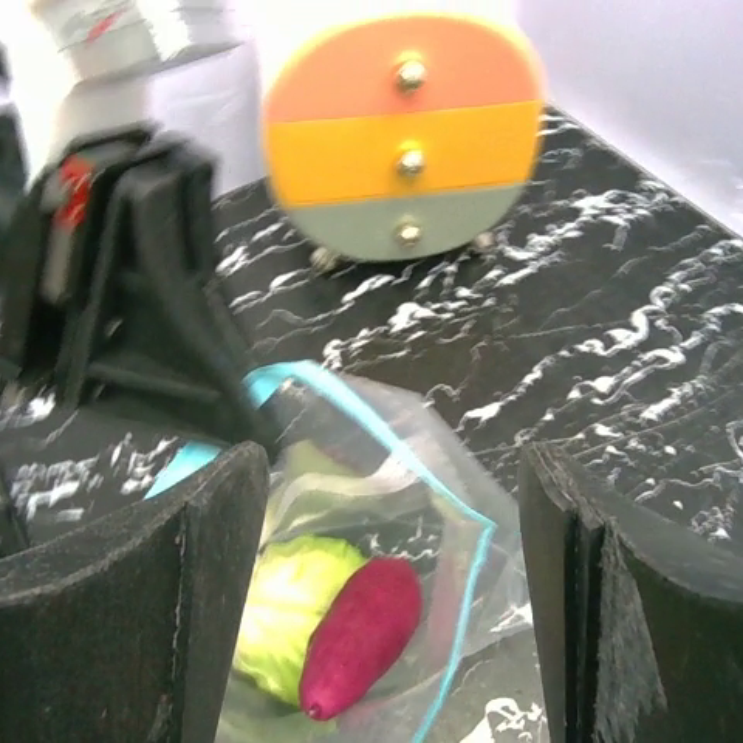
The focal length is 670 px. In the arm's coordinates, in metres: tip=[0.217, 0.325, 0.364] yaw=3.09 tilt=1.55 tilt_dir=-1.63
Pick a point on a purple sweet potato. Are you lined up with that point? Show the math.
Purple sweet potato: pixel (366, 630)
Going straight down, the gripper lands: below the image
Error right in the image ≈ -0.021 m
Error up in the image ≈ 0.032 m
Image right, in the arm's axes = (cos(yaw), sin(yaw)) = (cos(3.09), sin(3.09)) = (-0.999, 0.052)
Image up, in the arm's axes = (-sin(yaw), cos(yaw)) = (-0.052, -0.999)
Move = error right * image right + error up * image up = -0.021 * (-0.999, 0.052) + 0.032 * (-0.052, -0.999) = (0.019, -0.033) m
Target = tip + move = (0.217, 0.325) + (0.019, -0.033) = (0.236, 0.292) m
Distance to move = sqrt(0.019^2 + (-0.033)^2) = 0.038 m
Lined up (within 0.02 m)? 0.038 >= 0.02, so no
